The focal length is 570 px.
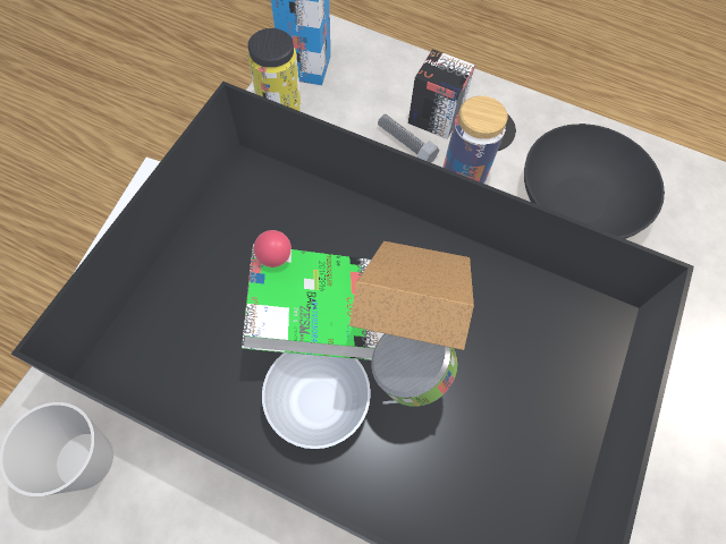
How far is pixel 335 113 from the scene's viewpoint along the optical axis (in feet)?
2.822

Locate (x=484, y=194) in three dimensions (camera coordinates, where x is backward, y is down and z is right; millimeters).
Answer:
(-675, -92, 145)

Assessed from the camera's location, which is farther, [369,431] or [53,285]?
[53,285]

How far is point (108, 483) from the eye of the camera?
62.4 centimetres

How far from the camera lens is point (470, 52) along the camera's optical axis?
218.9 centimetres

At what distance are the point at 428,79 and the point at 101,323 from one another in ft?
1.710

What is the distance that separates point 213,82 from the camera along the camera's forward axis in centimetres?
208.5

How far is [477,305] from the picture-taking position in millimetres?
727

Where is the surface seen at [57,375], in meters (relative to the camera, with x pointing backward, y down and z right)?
(-0.554, 0.101, -0.297)

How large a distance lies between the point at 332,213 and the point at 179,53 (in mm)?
1679

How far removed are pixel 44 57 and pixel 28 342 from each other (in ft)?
6.432

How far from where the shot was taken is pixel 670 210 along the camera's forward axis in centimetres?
80.3

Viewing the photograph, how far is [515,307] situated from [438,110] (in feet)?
0.976

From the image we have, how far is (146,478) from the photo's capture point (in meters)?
0.628

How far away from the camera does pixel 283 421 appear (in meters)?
0.641

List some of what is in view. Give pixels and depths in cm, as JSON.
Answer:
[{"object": "bolt", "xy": [408, 138], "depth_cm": 81.5}, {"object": "book", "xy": [306, 307], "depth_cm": 63.7}, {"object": "bowl", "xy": [315, 399], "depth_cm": 66.4}, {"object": "can", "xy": [413, 370], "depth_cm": 56.7}]

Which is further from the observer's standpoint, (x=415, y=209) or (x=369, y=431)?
(x=415, y=209)

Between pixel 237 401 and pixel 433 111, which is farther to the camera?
pixel 433 111
